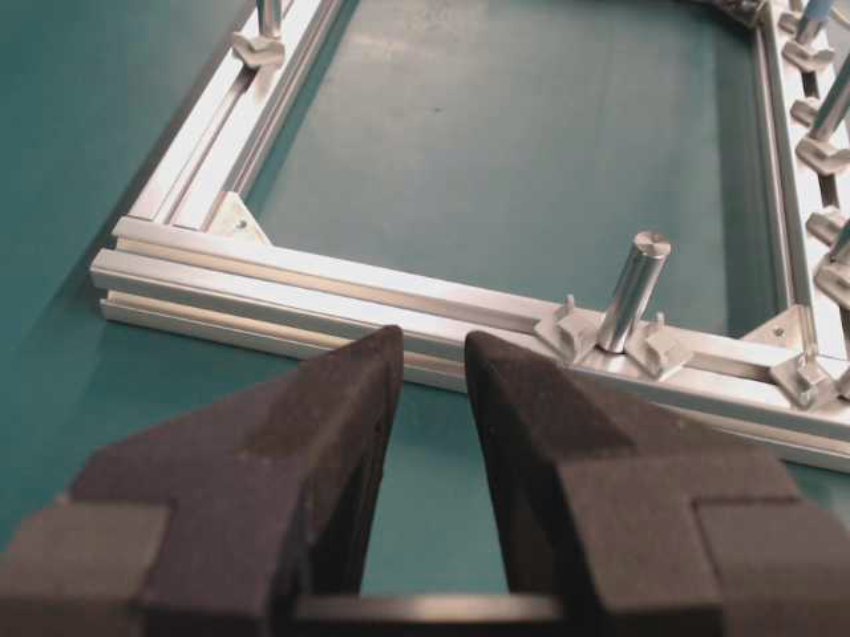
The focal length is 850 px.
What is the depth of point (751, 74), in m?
0.487
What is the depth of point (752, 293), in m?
0.373
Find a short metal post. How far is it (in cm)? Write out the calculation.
Position in the image: (651, 246)
Endpoints: (616, 285), (648, 299)
Span in pixels = sqrt((648 - 616)**2 + (299 - 285)**2) = 35 px
Actual span ~ 1.1 cm
Depth = focal length * actual span / span in pixels = 850 * 1.1 / 35 = 26.7 cm
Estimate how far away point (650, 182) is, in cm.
41.8
